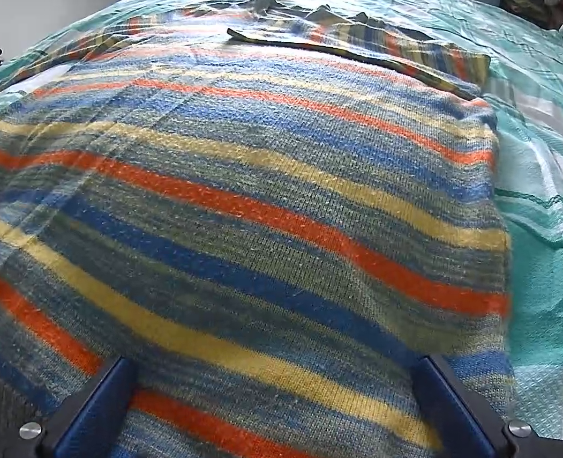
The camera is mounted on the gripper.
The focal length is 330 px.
Input: how far is the point at (129,14) from the point at (130,305) in real life
(in inches) Answer in JSON.
Output: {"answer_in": 22.5}
Input: Say the depth of the point at (291,267). (in inches) Answer in JSON.
Output: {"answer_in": 4.2}
Input: How far are the point at (222,266) and the point at (291,267) from each other? (in inches) Answer in JSON.
Output: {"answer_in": 0.9}
Input: What is the depth value of the point at (218,50)? (in inches) Answer in JSON.
Output: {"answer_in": 9.7}
Input: which one is more distant the point at (222,266) or the point at (129,14)
Answer in JSON.
Output: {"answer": "point at (129,14)"}
Input: What's the 3D distance the point at (528,382) to the point at (538,385)? (in inches) Answer in JSON.
Output: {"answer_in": 0.2}
Input: If I'm looking through this camera, how far away is the point at (130,305)? (in inches) Answer in JSON.
Output: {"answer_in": 3.9}
